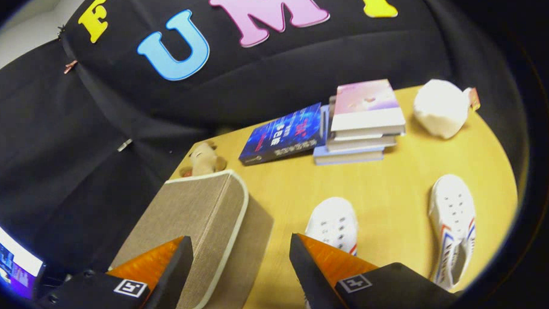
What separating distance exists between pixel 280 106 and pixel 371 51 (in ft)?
1.545

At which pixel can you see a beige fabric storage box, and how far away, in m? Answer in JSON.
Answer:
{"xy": [198, 230], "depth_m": 0.229}

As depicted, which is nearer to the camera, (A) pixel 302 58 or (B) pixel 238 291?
(B) pixel 238 291

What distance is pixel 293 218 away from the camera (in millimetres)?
390

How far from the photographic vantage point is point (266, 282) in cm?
27.9

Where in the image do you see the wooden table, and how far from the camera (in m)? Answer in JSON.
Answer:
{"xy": [381, 200], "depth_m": 0.337}

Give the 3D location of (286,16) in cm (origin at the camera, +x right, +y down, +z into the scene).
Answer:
(7.2, -56.4, 54.2)

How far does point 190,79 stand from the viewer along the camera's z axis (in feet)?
2.496

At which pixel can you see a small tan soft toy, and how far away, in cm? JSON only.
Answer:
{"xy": [203, 159], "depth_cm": 65.8}

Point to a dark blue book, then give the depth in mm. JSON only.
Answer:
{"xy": [282, 135], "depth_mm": 560}

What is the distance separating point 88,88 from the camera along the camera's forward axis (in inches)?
27.68

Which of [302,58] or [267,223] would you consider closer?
[267,223]

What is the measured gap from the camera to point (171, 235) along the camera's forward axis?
239 mm

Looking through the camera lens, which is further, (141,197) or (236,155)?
(141,197)

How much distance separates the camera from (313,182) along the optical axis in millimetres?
453

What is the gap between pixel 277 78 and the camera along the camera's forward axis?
2.384 feet

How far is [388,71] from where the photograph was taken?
631mm

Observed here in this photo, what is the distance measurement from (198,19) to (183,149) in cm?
81.8

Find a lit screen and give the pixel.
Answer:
(12, 260)

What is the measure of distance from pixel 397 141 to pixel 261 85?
560mm

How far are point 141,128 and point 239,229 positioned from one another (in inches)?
40.22

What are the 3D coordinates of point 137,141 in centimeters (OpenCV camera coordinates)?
(-80.2, -9.8, 96.5)
